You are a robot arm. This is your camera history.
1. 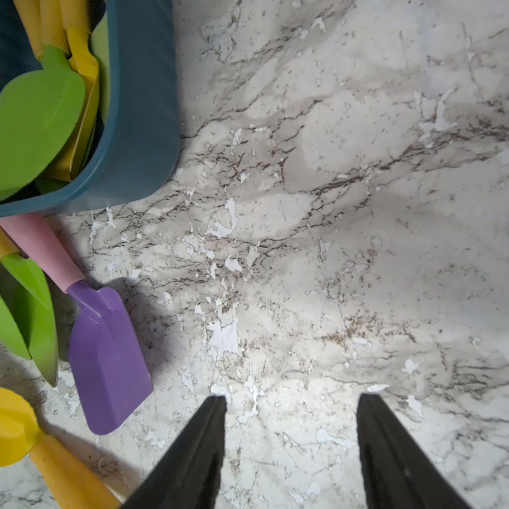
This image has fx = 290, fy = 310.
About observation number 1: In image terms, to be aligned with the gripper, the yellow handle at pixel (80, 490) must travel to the right.
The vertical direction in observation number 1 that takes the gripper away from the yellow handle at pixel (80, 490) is up.
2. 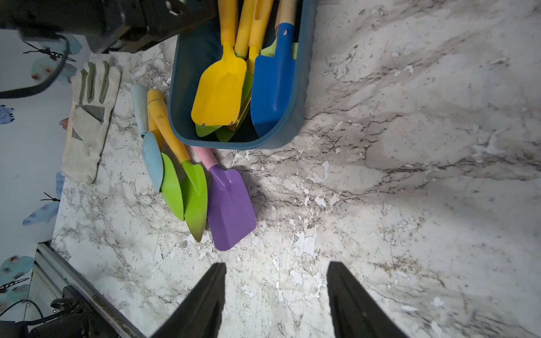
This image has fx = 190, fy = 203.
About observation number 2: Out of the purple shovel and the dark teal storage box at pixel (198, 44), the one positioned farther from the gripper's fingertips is the dark teal storage box.
